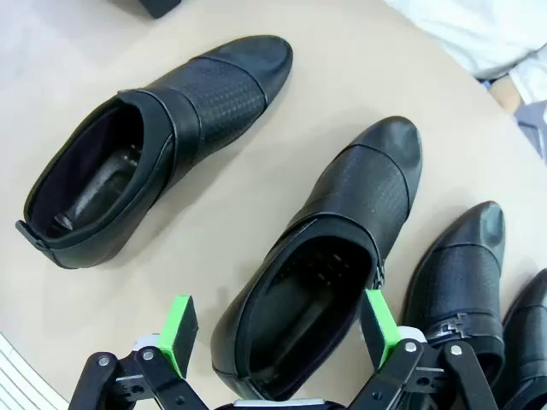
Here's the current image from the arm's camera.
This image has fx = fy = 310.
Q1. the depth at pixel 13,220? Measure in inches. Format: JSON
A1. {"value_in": 9}

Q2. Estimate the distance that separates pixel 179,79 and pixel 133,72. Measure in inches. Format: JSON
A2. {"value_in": 4}

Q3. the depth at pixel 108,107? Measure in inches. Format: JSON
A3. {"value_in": 7}

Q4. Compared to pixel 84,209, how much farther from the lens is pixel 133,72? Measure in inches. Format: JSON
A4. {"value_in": 4}

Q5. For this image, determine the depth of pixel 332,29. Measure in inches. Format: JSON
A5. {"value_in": 12}

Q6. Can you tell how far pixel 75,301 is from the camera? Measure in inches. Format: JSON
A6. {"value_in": 9}

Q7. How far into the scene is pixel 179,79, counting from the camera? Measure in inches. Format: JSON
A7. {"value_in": 8}

